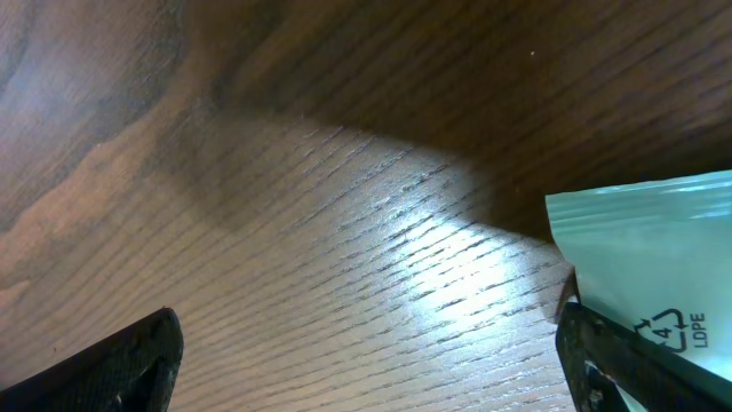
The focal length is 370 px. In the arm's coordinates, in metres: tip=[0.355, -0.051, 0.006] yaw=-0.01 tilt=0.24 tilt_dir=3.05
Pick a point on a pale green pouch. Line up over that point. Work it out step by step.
Pale green pouch: at (644, 232)
Going straight down, the gripper lands at: (377, 296)
Offset right in the image ≈ 0.059 m
Offset up in the image ≈ 0.034 m
Image right, in the arm's axes = (cos(yaw), sin(yaw)) = (cos(-0.01), sin(-0.01)) = (1.000, -0.010)
Image up, in the arm's axes = (-sin(yaw), cos(yaw)) = (0.010, 1.000)
Move = offset right * image right + offset up * image up = 0.059 * (1.000, -0.010) + 0.034 * (0.010, 1.000) = (0.059, 0.033) m
Goal = tip + move = (0.355, -0.051) + (0.059, 0.033) = (0.414, -0.018) m
Length of the move = sqrt(0.059^2 + 0.033^2) = 0.068 m
Lined up to begin with (within 0.02 m)? 0.068 >= 0.02, so no
